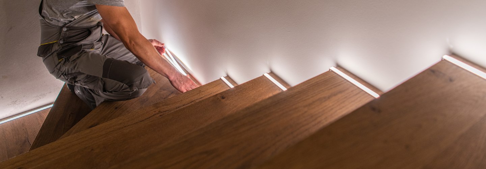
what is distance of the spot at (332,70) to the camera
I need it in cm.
116.3 cm.
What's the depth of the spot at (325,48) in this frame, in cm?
116.2 cm.
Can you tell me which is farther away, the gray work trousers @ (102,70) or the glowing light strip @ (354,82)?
The gray work trousers.
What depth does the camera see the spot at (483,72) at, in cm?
86.9 cm.
